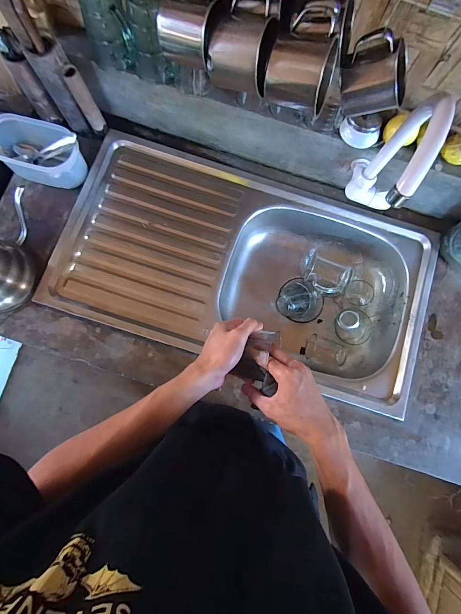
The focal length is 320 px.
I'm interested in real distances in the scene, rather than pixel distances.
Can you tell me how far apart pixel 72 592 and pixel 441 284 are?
0.760m

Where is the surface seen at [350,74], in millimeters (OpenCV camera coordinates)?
(137, -266, 365)

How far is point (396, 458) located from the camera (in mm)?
615

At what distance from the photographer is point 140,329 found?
0.625 m

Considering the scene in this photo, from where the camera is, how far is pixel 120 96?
652mm

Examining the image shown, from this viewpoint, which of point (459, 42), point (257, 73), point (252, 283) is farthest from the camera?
point (252, 283)

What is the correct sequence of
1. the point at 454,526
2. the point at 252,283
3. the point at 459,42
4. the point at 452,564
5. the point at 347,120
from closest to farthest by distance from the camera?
the point at 459,42 → the point at 347,120 → the point at 252,283 → the point at 452,564 → the point at 454,526

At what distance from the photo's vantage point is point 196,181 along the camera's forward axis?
2.305 ft

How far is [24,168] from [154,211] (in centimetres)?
26.0

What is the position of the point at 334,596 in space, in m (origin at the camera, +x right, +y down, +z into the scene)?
(0.105, 0.291, 0.321)

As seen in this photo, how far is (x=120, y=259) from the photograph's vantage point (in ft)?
2.168

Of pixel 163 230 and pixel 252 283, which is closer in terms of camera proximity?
pixel 163 230

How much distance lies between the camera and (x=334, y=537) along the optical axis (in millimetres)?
408

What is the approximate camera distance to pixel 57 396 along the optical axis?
1.453 m

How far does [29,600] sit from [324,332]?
0.692m

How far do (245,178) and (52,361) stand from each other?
124.6cm

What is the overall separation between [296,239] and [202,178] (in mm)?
269

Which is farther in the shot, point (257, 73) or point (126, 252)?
point (126, 252)

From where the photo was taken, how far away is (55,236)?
64.9 cm

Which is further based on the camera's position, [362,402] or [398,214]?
[398,214]

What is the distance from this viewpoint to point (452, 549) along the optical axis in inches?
50.34

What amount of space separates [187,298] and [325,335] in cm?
35.1

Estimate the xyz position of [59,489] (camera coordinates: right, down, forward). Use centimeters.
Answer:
(-17.9, 19.2, 33.4)
